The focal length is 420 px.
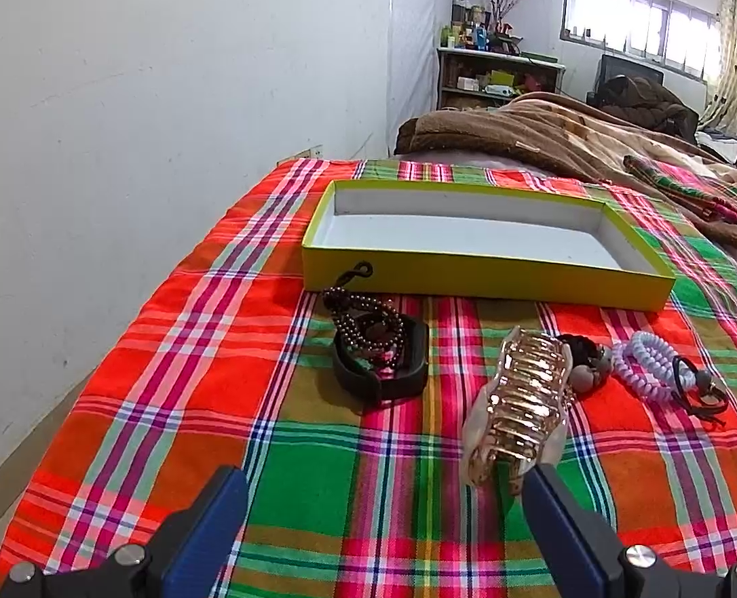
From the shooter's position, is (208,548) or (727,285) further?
(727,285)

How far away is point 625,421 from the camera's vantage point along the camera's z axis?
0.611 feet

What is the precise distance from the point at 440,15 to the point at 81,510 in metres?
2.617

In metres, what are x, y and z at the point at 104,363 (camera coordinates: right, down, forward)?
(-0.172, 0.036, 0.230)

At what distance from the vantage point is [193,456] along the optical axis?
0.579 feet

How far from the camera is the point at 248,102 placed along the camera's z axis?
104.1 centimetres

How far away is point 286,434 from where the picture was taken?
0.189 m

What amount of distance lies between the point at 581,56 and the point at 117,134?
8.504 feet

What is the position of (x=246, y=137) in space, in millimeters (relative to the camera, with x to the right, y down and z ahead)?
(-344, -465, 1084)

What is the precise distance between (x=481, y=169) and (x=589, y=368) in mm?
372

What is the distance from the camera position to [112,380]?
21.6 centimetres

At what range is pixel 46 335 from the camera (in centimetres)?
67.2

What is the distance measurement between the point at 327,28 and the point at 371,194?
119.8 cm

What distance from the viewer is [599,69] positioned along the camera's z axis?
203.9 cm

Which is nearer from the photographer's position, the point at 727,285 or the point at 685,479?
the point at 685,479

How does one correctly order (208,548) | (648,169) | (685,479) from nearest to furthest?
(208,548), (685,479), (648,169)

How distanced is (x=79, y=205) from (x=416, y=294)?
765mm

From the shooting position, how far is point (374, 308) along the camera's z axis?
0.772 ft

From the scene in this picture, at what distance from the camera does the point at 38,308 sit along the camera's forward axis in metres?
0.644

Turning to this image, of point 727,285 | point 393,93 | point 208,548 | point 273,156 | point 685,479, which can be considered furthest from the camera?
point 393,93

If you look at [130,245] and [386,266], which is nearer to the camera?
[386,266]

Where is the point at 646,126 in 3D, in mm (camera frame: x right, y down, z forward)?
(1504, -1025, 1795)

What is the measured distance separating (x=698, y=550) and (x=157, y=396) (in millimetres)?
293
